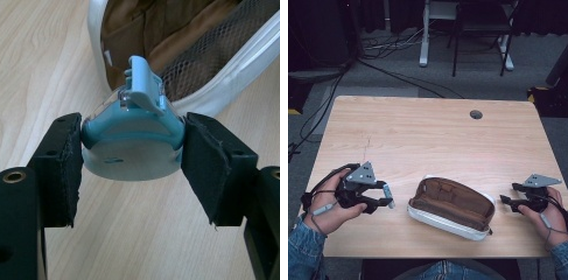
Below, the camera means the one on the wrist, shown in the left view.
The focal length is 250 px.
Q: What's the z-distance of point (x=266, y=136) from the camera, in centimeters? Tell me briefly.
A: The z-distance from the camera to point (x=266, y=136) is 25.0 cm.
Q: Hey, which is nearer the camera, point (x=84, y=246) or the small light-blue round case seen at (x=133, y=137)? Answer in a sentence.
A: The nearer to the camera, of point (x=84, y=246) and the small light-blue round case seen at (x=133, y=137), is the small light-blue round case seen at (x=133, y=137).
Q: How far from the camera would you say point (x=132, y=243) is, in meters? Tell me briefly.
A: Point (x=132, y=243) is at a depth of 0.200 m.
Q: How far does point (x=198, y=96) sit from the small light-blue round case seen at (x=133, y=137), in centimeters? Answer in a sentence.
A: Going straight from the small light-blue round case seen at (x=133, y=137) to point (x=198, y=96) covers 7.6 cm.
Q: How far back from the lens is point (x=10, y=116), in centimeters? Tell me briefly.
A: Measured from the camera, point (x=10, y=116) is 23.6 cm away.
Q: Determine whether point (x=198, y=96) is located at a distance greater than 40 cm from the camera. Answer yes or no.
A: No
